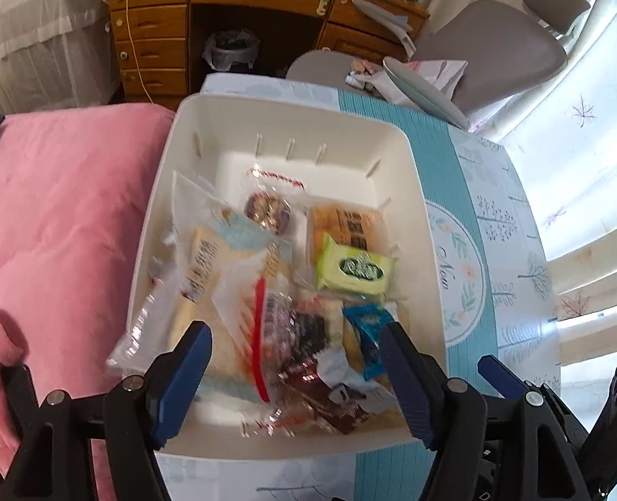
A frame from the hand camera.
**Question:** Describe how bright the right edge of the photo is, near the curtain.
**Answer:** It is very bright, with light coming through the pale curtain.

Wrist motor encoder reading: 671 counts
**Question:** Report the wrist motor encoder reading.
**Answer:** The wrist motor encoder reads 671 counts.

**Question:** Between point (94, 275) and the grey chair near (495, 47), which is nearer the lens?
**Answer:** Point (94, 275).

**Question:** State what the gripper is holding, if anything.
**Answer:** The gripper doesn't appear to be holding anything.

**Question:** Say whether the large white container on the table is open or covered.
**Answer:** Open, with no lid

